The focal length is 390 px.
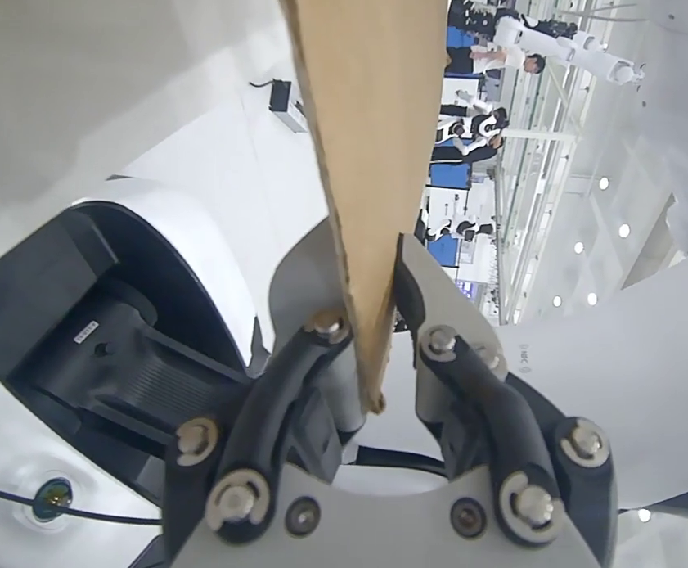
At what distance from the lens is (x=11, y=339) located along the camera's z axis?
0.560m

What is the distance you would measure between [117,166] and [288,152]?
1744mm

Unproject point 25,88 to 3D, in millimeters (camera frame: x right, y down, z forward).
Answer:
(-139, -84, 169)

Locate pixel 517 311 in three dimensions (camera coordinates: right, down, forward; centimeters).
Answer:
(348.7, 56.9, 765.7)

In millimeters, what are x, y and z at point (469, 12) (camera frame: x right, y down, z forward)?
(649, -1429, 1851)

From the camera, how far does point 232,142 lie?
141.1 centimetres

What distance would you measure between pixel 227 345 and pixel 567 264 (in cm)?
751.9

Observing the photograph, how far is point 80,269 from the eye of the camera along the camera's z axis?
25.91 inches

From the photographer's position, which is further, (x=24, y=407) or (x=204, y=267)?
(x=204, y=267)

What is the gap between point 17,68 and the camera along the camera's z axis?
6.44 inches

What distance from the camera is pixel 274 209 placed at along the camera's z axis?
6.025 feet

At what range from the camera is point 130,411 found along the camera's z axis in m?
0.697

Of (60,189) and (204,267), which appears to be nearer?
(60,189)

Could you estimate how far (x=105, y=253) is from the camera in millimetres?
692

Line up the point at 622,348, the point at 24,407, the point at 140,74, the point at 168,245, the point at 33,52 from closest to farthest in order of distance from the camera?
the point at 33,52 < the point at 140,74 < the point at 622,348 < the point at 24,407 < the point at 168,245

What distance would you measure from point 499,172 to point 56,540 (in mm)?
8040

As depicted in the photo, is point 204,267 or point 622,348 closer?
point 622,348

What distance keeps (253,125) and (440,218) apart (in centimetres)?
593.0

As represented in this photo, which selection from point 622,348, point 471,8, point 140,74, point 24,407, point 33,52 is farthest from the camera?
point 471,8

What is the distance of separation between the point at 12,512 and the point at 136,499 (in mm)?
175

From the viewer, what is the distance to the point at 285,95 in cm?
162.4

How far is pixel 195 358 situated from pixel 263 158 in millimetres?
1085

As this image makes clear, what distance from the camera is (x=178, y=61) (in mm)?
250
